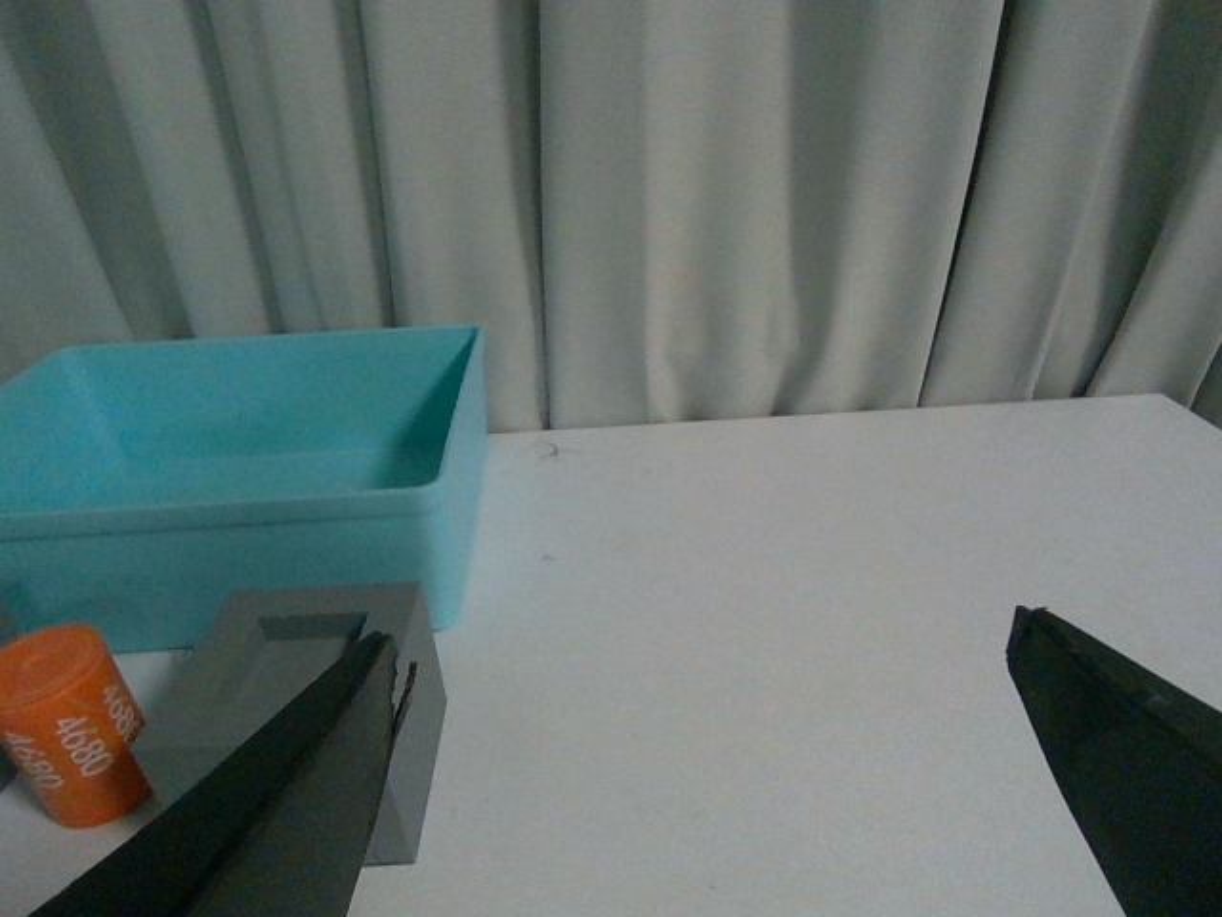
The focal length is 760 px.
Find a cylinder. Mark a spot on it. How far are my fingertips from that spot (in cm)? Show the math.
Where the fingertips would meet: pixel (671, 638), depth ≈ 10.0 cm
Cylinder: pixel (75, 723), depth ≈ 30.8 cm
Ahead = object depth - fingertip depth = 30.8 - 10.0 = 20.8 cm
Right of the fingertips ≈ -22.7 cm
Down from the fingertips ≈ 8.2 cm
Total distance = √(ahead² + right² + down²) = √(20.8² + (-22.7)² + 8.2²) = 31.9 cm
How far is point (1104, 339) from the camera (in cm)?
64.8
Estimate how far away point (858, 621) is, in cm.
43.6
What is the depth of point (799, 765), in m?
0.355
